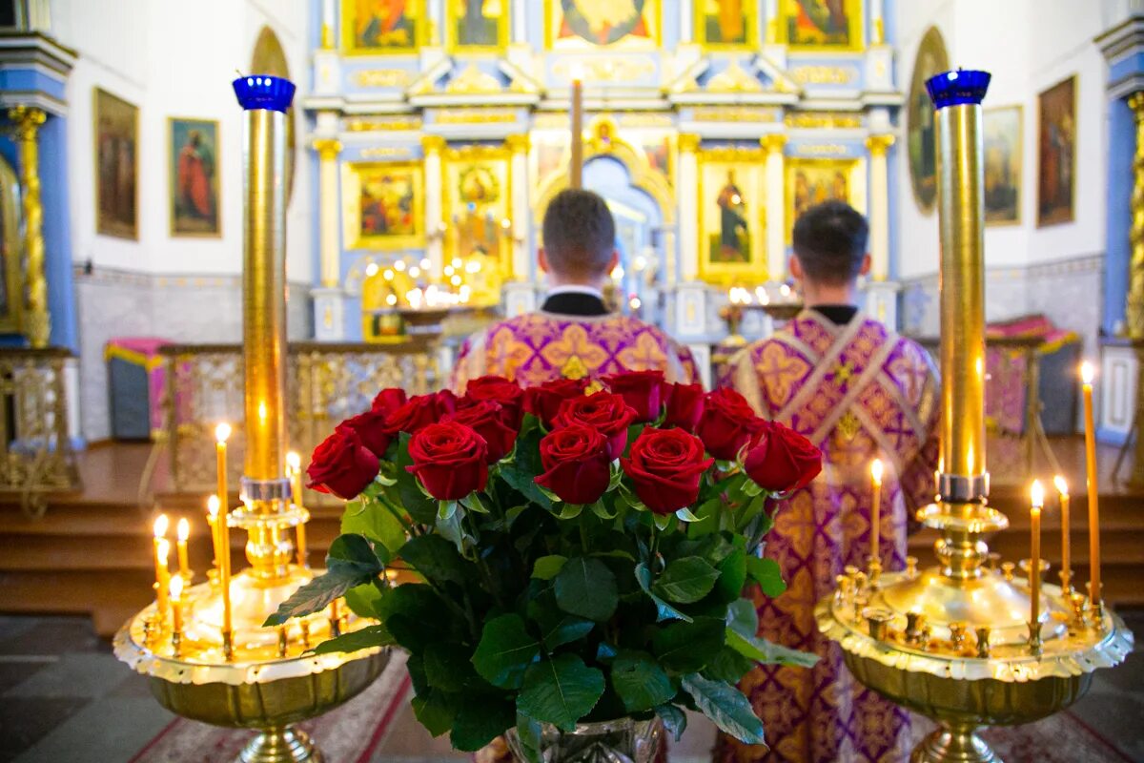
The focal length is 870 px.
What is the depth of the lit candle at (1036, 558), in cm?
115.3
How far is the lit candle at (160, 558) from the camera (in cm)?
120.2
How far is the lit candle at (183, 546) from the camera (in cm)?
124.8
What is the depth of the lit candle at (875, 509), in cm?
139.9
